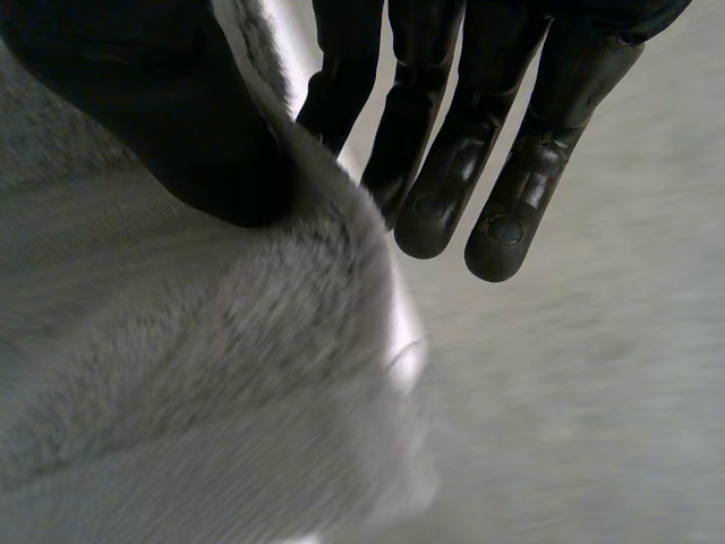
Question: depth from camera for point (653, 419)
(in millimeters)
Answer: approximately 623 millimeters

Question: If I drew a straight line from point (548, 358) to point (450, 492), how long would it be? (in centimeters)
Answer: approximately 33.8 centimeters

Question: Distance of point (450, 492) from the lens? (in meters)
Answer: approximately 0.814 meters

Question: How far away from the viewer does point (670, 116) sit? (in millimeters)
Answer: approximately 507 millimeters

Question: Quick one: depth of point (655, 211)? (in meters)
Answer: approximately 0.543 meters

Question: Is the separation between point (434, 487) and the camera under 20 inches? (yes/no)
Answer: no

